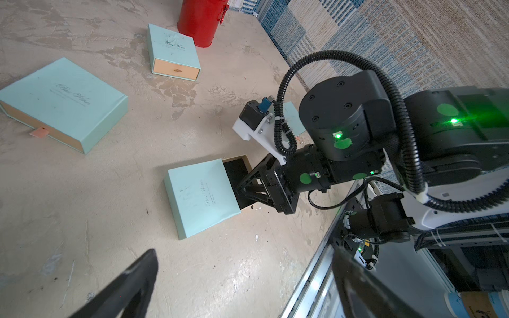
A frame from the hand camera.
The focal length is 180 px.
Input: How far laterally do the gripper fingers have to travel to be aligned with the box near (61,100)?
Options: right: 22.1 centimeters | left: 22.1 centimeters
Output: left: 22.1 centimeters
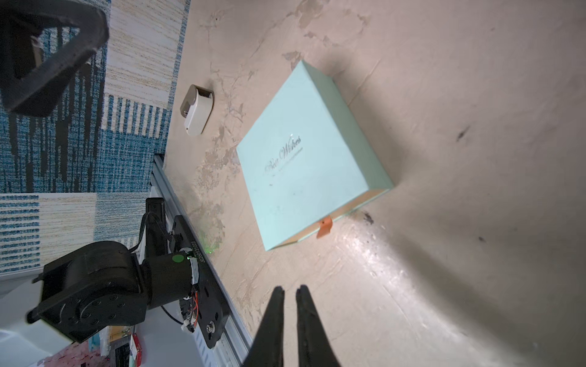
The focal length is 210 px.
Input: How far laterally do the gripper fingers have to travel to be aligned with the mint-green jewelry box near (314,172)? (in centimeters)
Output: right: 1.4 centimeters
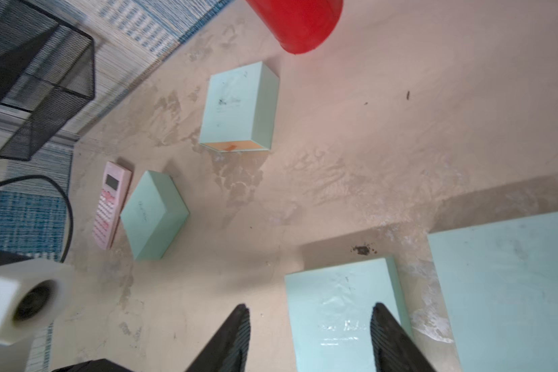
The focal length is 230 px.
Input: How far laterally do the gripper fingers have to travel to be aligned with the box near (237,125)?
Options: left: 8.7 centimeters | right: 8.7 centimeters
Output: left: 8.7 centimeters
